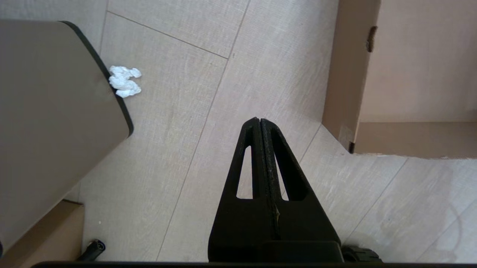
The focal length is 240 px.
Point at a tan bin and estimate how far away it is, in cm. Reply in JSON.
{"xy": [56, 111], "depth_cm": 29.3}
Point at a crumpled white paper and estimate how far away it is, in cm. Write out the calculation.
Location: (125, 80)
Edge pixels: (124, 97), (125, 67)
Size in the image = √((125 − 124)² + (97 − 67)²) = 30 px
Real size ≈ 5.1 cm
Depth = focal length × real size ÷ size in the image = 240 × 5.1 ÷ 30 = 40.8 cm
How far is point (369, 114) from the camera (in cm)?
44.1
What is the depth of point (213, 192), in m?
0.52
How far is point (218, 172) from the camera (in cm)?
49.7
